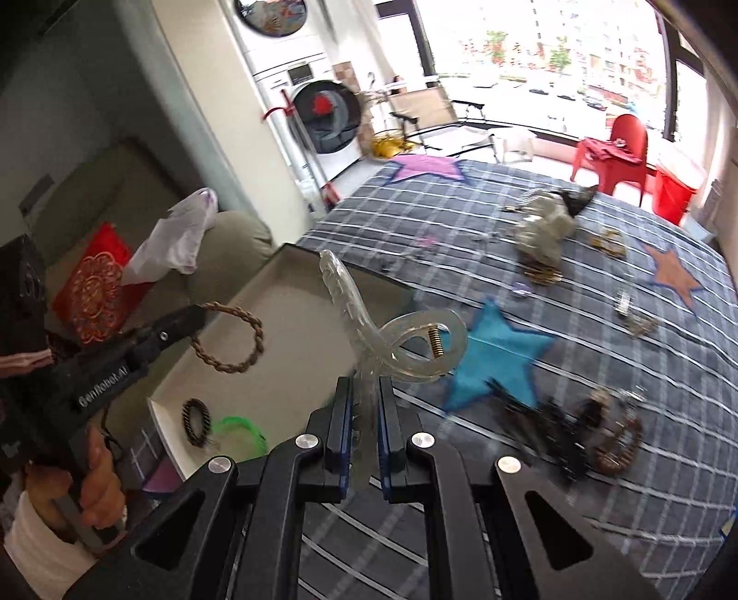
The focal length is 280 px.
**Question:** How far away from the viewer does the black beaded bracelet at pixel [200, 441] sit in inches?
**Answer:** 10.1

